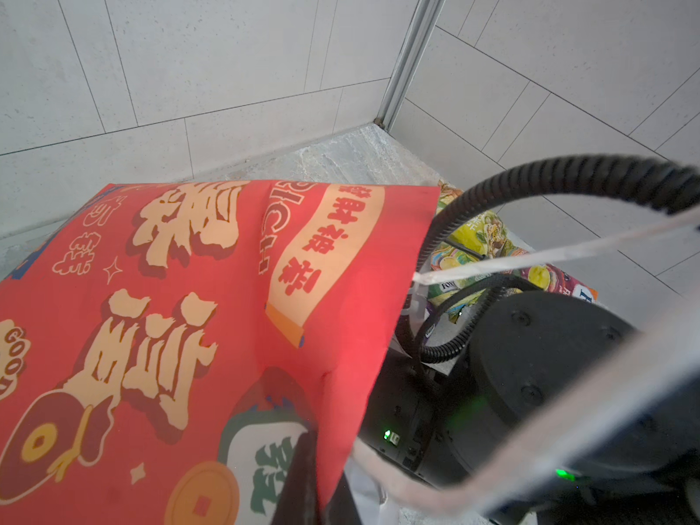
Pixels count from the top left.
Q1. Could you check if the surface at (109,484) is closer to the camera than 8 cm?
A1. no

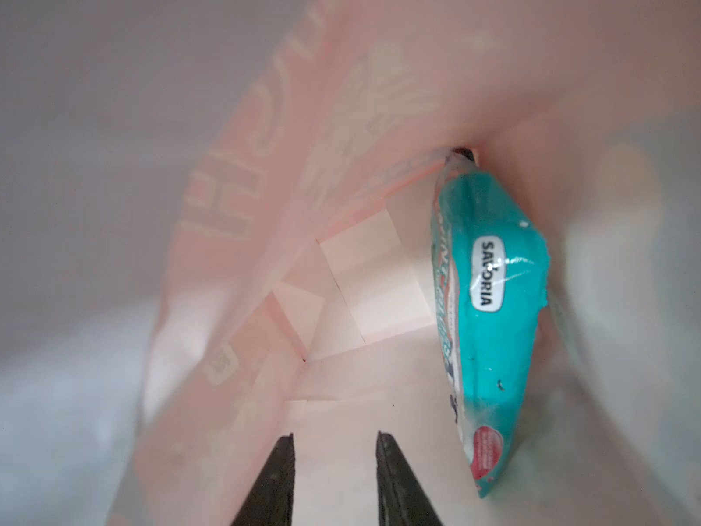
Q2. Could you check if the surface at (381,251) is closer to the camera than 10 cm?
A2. no

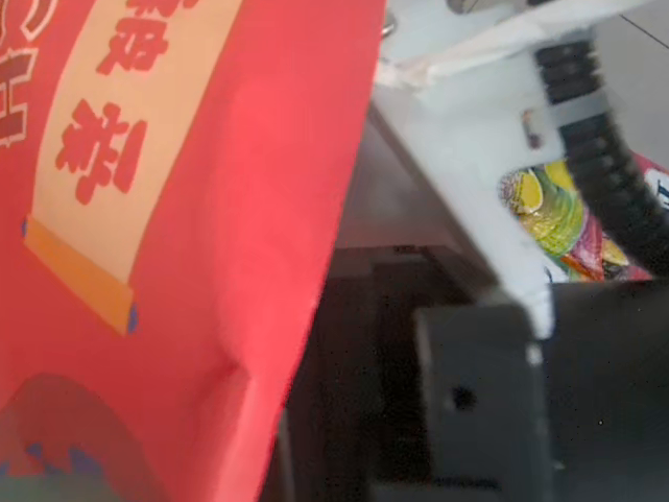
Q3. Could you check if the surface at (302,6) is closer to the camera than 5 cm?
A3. no

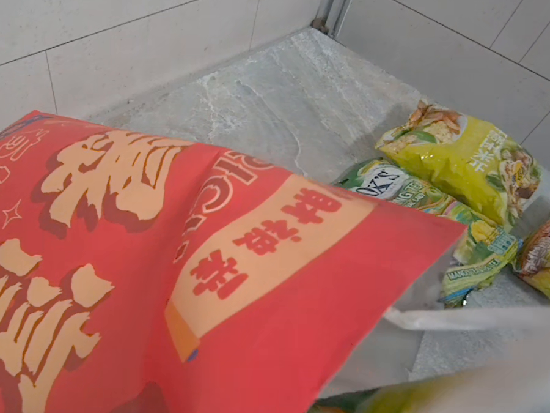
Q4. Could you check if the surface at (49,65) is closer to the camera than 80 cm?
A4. yes

